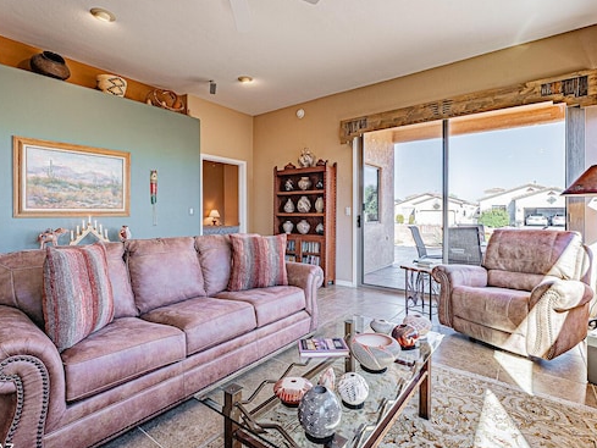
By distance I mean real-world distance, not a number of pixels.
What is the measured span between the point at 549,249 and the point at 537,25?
2.23 metres

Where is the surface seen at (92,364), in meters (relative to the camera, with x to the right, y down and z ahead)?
(-0.96, 0.65, 1.53)

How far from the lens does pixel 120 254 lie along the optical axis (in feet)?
7.54

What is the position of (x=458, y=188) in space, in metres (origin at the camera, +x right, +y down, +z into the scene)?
(2.08, -0.47, 4.24)

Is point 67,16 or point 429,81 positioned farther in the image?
point 429,81

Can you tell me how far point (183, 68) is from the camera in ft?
13.6

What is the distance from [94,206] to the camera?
391 centimetres

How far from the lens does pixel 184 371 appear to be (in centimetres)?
192

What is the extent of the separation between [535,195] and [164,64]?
4.72 meters

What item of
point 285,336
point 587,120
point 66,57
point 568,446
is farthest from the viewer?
point 66,57

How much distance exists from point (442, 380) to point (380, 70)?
367cm

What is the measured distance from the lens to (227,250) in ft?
9.59

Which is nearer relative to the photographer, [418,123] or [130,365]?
[130,365]

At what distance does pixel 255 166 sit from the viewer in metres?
6.24

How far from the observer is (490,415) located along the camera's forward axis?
6.10 ft

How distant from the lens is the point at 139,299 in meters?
2.29

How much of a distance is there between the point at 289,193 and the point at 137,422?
13.6ft

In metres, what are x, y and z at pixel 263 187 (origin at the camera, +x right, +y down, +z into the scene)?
(-0.68, -0.71, 6.16)

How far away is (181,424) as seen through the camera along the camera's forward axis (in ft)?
5.98

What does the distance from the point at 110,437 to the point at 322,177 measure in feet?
14.0

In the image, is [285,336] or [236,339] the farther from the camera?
[285,336]

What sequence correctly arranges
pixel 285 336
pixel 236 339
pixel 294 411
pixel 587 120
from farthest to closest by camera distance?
pixel 587 120, pixel 285 336, pixel 236 339, pixel 294 411

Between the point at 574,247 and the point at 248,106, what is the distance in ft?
16.1
